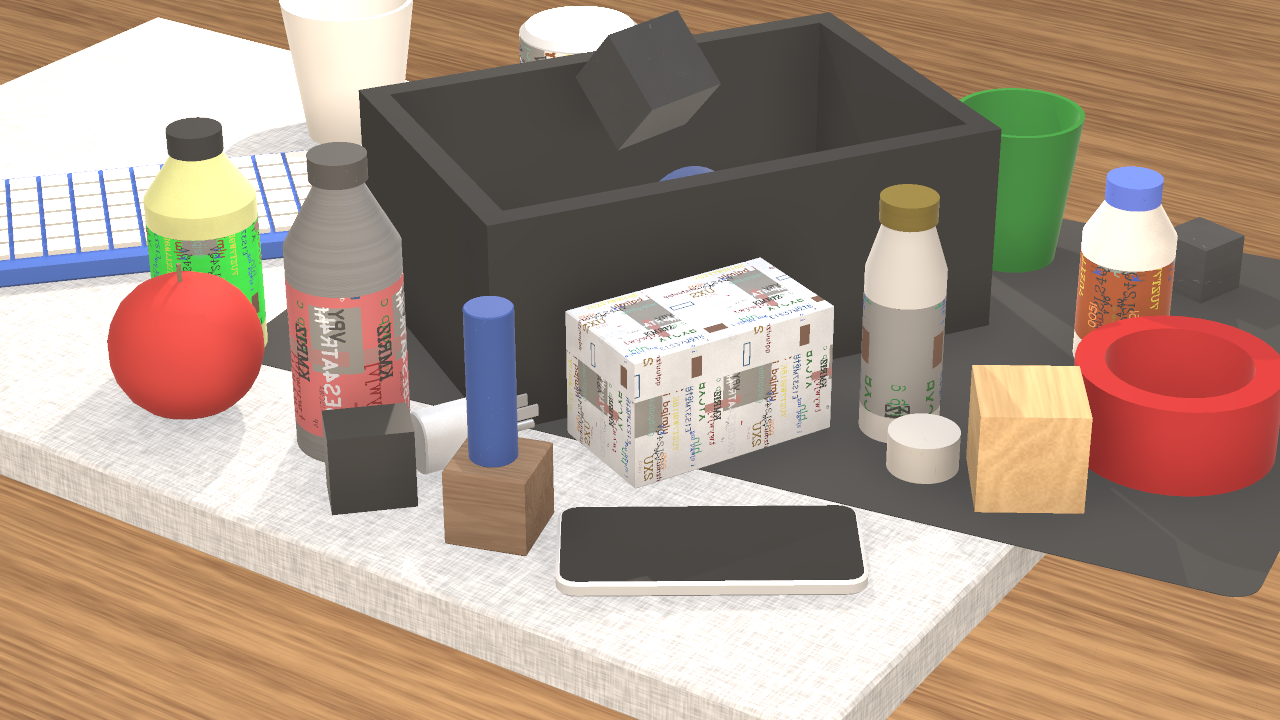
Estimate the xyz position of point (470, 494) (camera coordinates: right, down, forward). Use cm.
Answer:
(-8.1, 6.5, 125.2)

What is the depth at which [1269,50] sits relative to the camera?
12.302 feet

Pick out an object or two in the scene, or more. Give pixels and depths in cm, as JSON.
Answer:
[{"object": "phone", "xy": [710, 551], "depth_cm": 124.8}, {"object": "cup", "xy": [1030, 171], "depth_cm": 149.4}]

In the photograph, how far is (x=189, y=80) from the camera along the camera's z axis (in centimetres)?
180.8

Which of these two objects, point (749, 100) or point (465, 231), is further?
point (749, 100)

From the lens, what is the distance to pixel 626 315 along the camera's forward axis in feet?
4.351

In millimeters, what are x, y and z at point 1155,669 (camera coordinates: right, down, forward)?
(470, 282, 2378)

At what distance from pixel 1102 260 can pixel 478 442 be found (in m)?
0.368

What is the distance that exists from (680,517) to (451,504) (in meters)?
0.113

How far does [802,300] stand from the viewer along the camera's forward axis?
1341 mm

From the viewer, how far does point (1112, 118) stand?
11.575 feet

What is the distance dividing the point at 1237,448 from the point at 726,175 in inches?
11.67

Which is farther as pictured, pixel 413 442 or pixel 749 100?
pixel 749 100

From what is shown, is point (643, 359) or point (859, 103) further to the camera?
point (859, 103)

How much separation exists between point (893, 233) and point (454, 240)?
0.231 metres

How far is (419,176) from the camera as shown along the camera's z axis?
1398 millimetres

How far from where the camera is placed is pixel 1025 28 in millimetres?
3832

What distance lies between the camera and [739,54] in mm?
1549
